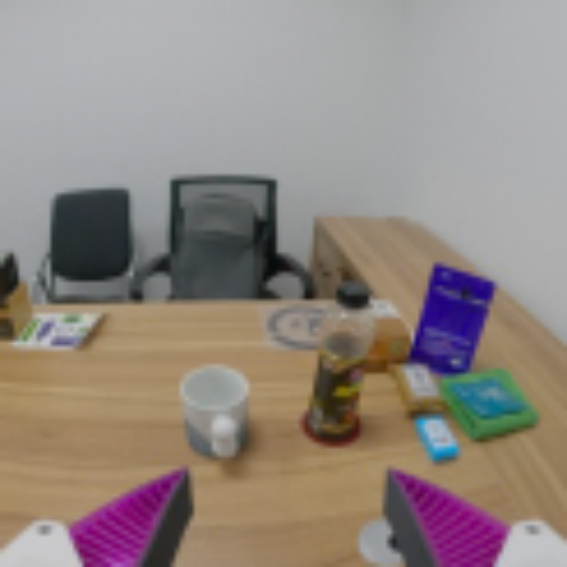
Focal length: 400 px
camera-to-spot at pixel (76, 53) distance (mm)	1447
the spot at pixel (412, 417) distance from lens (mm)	602
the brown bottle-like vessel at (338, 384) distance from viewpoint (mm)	500
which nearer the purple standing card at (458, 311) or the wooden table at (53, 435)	wooden table
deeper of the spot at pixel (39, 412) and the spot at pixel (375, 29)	spot at pixel (375, 29)
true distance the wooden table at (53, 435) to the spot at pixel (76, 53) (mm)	1736
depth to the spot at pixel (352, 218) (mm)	1663
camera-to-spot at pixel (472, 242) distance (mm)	1330
